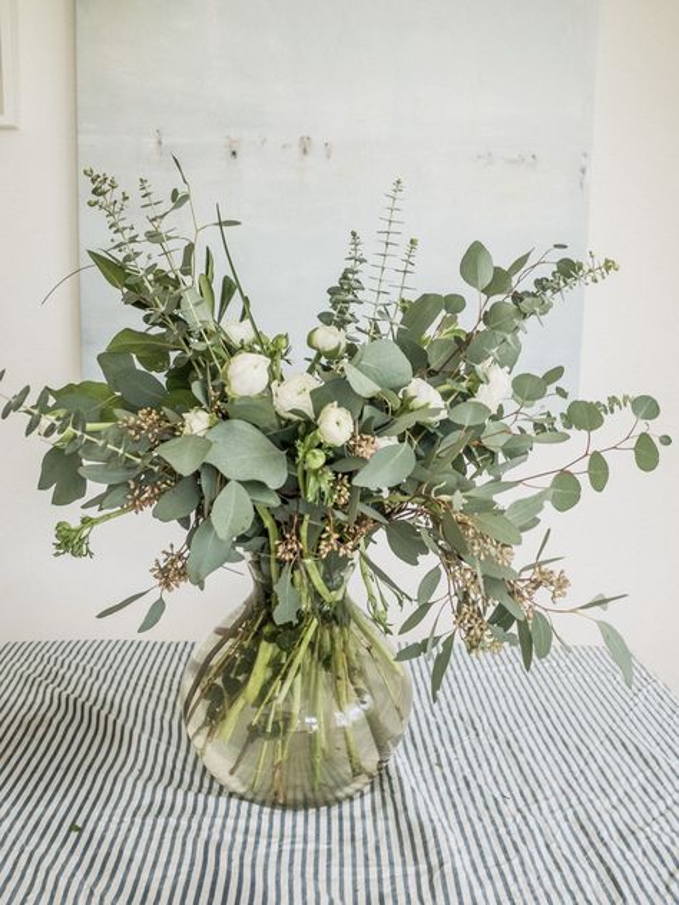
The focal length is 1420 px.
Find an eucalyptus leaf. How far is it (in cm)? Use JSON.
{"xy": [247, 454], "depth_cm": 108.6}
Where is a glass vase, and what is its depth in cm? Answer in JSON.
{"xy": [297, 698], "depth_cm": 118.8}
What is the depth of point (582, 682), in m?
1.558
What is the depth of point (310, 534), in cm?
117.2
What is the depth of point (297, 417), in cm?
111.7
